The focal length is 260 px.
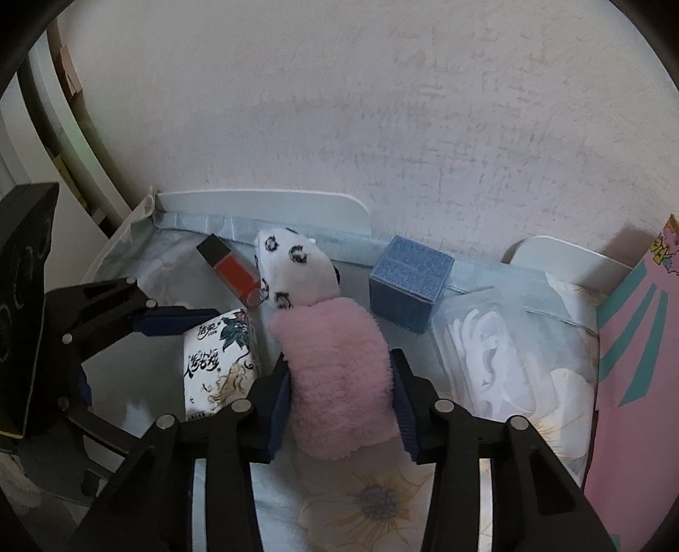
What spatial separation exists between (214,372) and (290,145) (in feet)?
0.465

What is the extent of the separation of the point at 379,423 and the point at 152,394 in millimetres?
168

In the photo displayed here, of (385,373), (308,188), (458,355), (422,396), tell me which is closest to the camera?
(422,396)

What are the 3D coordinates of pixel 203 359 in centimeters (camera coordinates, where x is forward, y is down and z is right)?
(12.7, 4.0, -7.6)

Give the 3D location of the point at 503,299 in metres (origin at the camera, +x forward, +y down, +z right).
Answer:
(0.145, 0.008, 0.106)

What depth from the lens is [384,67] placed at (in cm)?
8.9

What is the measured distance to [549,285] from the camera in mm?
139

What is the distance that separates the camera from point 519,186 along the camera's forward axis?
0.369ft

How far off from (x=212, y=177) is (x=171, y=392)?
0.175 metres

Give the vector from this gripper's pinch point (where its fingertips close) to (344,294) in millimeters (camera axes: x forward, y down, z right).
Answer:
(42, -32, 2)

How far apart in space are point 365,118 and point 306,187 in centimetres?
6.9

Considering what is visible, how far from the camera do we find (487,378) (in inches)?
4.87

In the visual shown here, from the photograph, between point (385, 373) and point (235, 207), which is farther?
point (235, 207)

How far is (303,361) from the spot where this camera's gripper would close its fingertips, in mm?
29

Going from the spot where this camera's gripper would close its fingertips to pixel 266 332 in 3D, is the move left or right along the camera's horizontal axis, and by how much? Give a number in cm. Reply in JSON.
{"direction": "left", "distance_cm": 4.9}

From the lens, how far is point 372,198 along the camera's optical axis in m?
0.161

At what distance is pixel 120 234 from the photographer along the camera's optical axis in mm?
204

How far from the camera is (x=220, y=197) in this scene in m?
0.202

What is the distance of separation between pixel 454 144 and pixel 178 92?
0.628 feet

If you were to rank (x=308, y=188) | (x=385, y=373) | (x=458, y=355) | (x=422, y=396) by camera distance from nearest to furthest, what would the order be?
(x=422, y=396) < (x=385, y=373) < (x=458, y=355) < (x=308, y=188)

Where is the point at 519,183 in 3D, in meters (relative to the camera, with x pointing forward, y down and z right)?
(0.111, -0.058, 0.099)

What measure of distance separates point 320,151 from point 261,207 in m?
0.075

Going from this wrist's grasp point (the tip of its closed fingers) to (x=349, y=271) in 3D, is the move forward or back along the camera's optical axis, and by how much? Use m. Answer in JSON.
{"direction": "forward", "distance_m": 0.052}

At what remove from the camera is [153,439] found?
5.2 cm

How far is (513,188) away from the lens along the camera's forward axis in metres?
0.115

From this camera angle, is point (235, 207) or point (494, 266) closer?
point (494, 266)

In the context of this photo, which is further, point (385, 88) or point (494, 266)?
point (494, 266)
